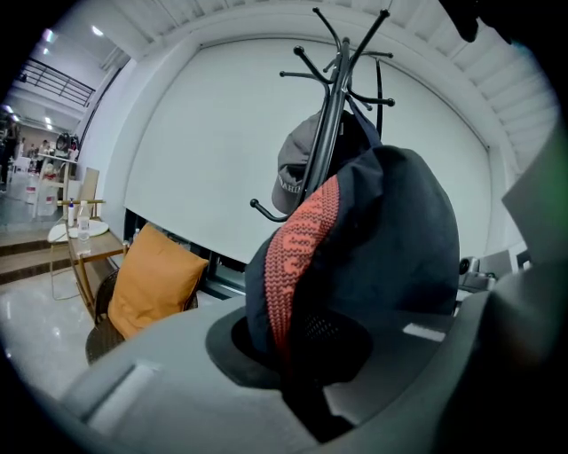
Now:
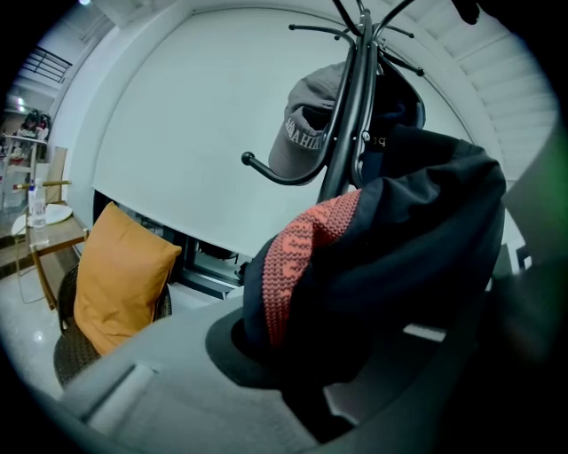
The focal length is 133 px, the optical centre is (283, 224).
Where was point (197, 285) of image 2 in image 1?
[217, 293]
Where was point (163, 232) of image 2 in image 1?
[190, 247]
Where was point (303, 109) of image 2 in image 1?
[287, 167]
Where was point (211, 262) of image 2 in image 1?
[231, 274]
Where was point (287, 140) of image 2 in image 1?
[281, 187]
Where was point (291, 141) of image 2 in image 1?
[283, 188]
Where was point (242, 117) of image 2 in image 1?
[253, 153]
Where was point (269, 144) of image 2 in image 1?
[276, 175]
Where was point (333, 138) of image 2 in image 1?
[304, 191]
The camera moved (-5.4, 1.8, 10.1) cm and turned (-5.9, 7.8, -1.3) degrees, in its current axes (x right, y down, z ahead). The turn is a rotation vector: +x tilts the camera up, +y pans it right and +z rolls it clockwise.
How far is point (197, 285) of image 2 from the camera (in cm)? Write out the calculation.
Match in image 1: (217, 293)
Lens distortion: too large to triangulate
Depth by eye: about 64.9 cm
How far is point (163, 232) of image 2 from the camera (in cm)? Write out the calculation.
Match in image 1: (190, 247)
Lens distortion: too large to triangulate
Depth by eye: about 56.0 cm
